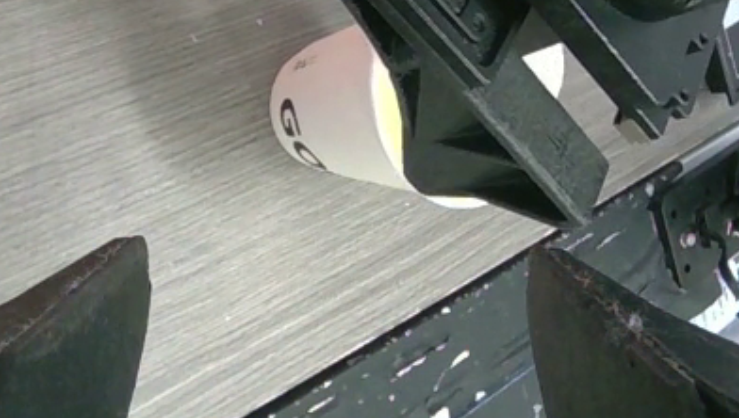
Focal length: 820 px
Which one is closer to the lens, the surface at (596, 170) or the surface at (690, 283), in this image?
The surface at (596, 170)
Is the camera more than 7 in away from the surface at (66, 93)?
Yes
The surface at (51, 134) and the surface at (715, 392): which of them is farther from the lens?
The surface at (51, 134)
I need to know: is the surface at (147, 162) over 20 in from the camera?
No
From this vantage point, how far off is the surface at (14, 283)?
About 13.1 in
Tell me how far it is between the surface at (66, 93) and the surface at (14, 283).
About 3.2 in
